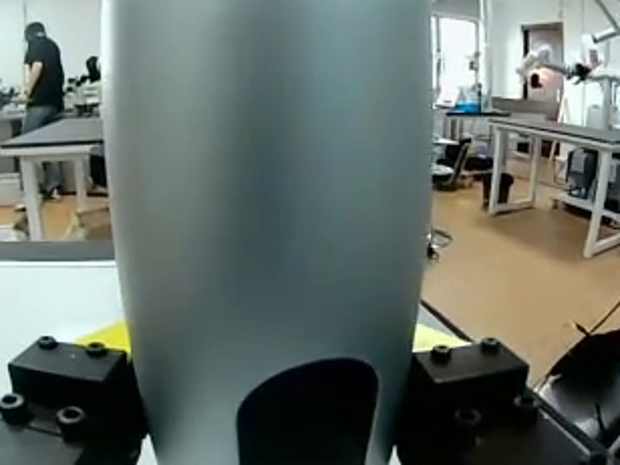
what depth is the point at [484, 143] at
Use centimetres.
about 429.9 centimetres

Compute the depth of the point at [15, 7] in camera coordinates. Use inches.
about 140.6 inches

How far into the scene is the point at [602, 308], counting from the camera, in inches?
about 69.4 inches

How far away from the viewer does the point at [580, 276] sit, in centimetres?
about 211.8 centimetres

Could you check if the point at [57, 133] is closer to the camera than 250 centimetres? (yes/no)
yes

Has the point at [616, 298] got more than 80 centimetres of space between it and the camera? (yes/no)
yes

